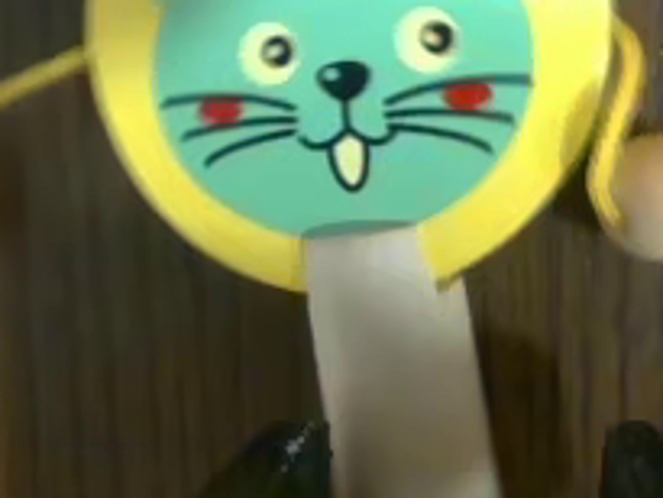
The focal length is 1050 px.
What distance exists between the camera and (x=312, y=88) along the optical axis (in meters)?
0.099

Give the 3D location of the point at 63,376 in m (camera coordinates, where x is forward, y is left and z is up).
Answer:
(0.129, 0.031, -0.014)

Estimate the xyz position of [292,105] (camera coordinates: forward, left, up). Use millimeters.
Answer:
(100, 3, 14)

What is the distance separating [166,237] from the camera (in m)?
0.120

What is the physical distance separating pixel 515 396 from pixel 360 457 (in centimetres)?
1.8

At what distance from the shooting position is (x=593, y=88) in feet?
0.313

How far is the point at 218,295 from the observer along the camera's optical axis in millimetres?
119

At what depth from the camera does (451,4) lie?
94mm

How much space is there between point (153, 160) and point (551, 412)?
4.8cm

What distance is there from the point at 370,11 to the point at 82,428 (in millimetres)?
63

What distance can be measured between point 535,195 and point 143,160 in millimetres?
39

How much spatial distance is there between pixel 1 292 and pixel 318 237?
0.045 meters

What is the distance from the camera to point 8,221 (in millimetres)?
127

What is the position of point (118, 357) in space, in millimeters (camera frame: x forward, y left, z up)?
(126, 24, -12)

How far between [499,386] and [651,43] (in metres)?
0.038

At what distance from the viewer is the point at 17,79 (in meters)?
0.116

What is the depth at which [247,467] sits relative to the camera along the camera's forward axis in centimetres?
8.9

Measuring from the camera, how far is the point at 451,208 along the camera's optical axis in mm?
100

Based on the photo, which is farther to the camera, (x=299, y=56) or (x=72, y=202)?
(x=72, y=202)
